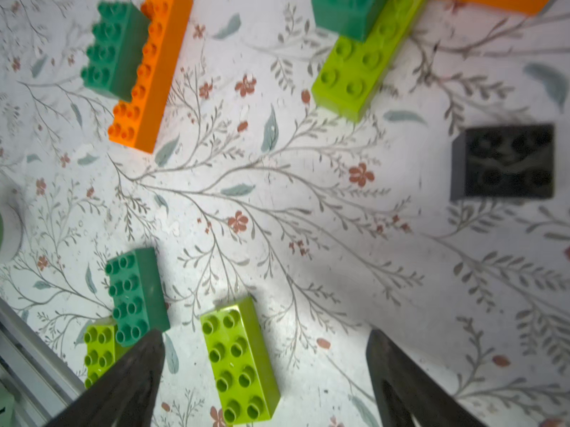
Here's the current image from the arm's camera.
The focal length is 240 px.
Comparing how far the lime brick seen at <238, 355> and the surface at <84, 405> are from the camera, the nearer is the surface at <84, 405>.
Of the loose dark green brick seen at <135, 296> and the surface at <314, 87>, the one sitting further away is the loose dark green brick seen at <135, 296>.
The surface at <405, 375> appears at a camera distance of 7.5 cm.
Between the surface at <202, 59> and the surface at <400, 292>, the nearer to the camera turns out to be the surface at <400, 292>.
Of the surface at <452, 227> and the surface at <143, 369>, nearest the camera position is the surface at <143, 369>.
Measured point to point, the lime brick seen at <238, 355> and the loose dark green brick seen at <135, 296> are 9.4 cm apart.
